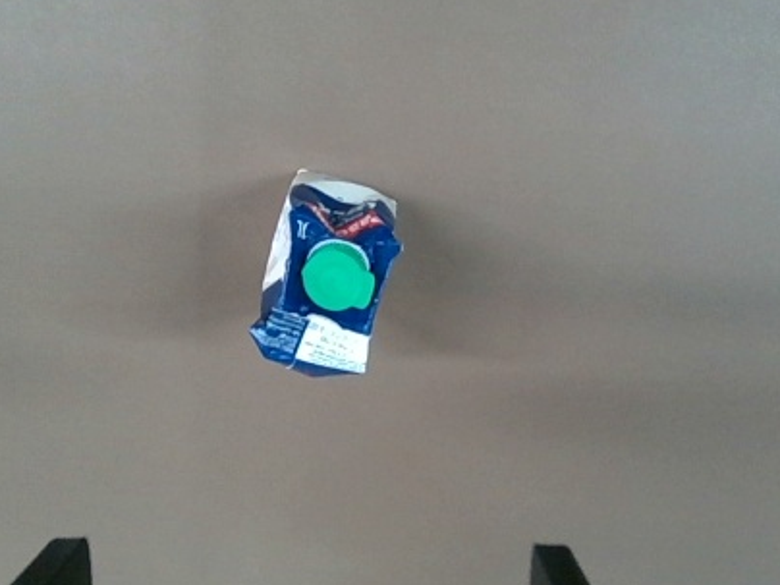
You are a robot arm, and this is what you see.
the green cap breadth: 3.3 centimetres
